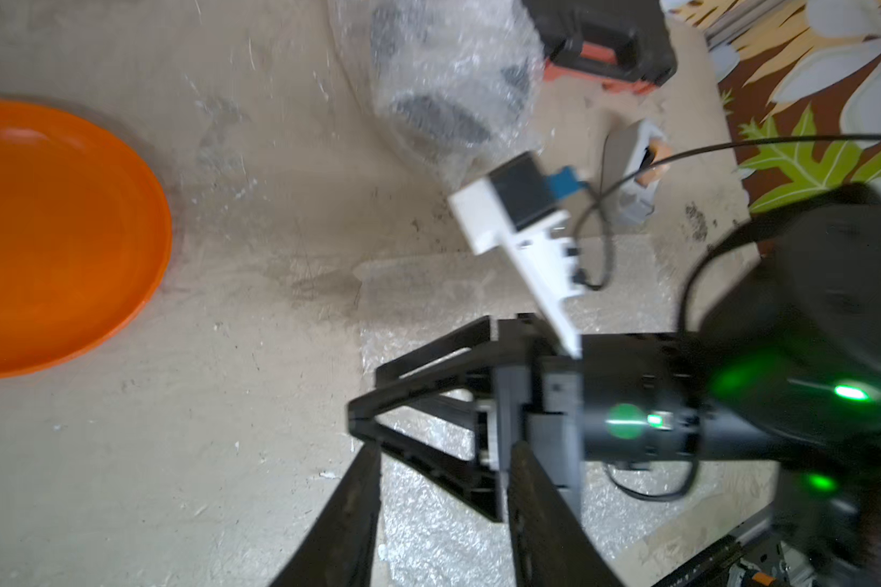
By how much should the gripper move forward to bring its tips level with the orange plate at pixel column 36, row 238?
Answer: around 13.6 cm
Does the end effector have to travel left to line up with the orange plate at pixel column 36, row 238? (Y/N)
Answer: Y
